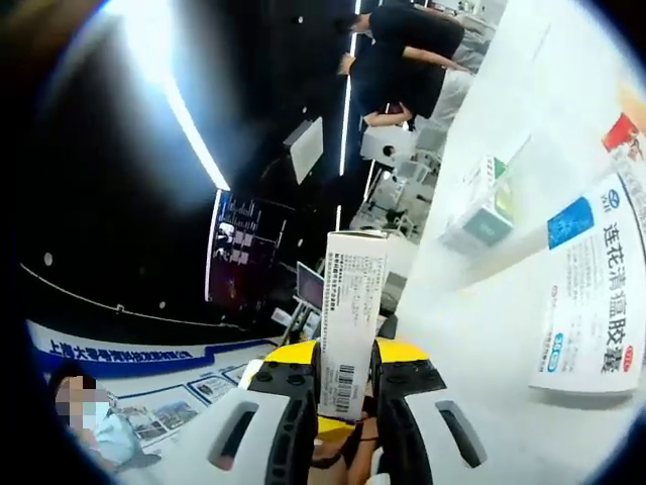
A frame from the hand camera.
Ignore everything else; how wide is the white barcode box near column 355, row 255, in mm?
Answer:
Roughly 27 mm.
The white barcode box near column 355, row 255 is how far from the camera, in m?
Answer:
0.101 m or so.
